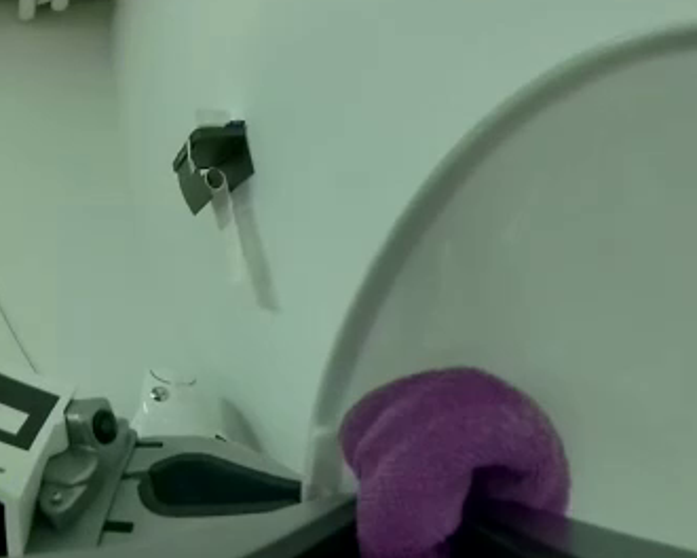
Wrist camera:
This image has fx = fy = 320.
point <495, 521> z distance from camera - 6.3 cm
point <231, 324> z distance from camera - 92.9 cm
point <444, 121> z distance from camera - 36.4 cm
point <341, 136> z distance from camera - 47.8 cm
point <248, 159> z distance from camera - 65.3 cm
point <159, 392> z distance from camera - 86.5 cm
